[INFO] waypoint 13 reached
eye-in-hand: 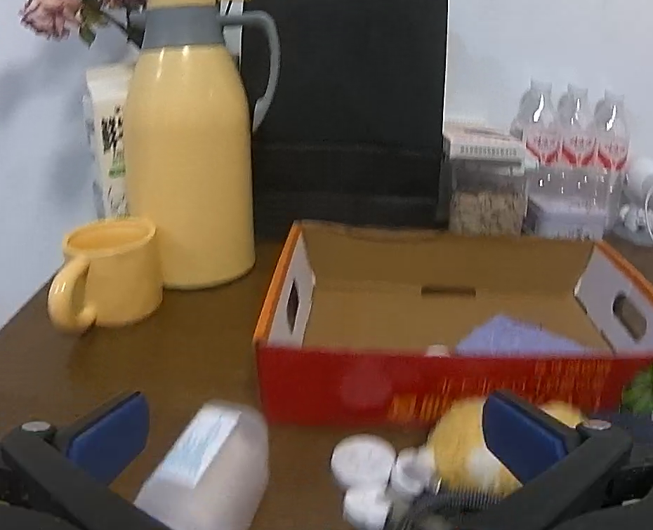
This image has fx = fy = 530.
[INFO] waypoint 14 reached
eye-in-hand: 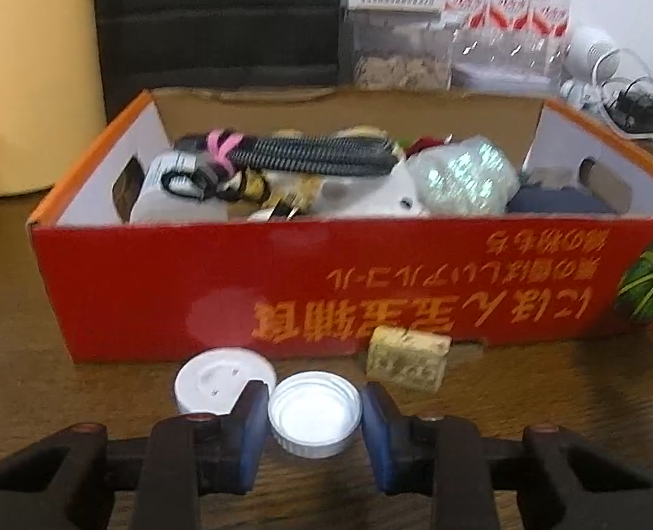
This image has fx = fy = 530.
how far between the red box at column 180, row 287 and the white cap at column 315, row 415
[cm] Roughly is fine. 8 centimeters
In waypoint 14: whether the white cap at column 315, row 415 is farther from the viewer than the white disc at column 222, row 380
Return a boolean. false
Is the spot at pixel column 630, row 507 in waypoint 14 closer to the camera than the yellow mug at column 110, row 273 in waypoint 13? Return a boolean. true
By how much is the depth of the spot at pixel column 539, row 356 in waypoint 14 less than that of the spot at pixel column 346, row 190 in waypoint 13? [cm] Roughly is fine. 43 centimeters
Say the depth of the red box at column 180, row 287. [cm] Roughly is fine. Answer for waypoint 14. 20 centimeters
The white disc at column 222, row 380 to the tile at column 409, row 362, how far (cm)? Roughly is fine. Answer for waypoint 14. 7 centimeters
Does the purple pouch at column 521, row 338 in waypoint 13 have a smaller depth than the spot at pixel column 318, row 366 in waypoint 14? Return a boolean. false
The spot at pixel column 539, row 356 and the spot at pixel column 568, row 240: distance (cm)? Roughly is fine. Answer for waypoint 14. 6 centimeters
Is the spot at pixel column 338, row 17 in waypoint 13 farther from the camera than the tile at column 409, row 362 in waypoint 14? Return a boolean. true
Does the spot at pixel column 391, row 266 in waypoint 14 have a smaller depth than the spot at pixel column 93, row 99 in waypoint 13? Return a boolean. true
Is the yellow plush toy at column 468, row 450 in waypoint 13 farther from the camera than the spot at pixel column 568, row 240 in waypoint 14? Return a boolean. true
